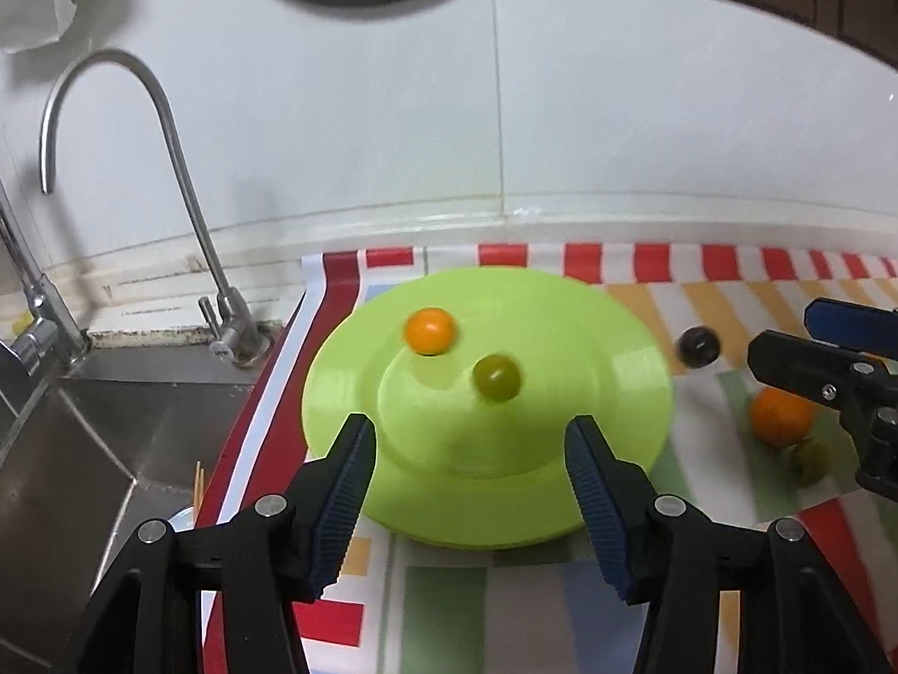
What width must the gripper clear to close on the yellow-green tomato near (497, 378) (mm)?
28
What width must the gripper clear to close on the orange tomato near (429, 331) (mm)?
36
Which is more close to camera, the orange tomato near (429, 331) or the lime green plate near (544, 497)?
lime green plate
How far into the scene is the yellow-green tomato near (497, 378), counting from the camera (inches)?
9.4
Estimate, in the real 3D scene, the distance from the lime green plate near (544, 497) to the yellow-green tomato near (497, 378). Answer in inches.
2.9
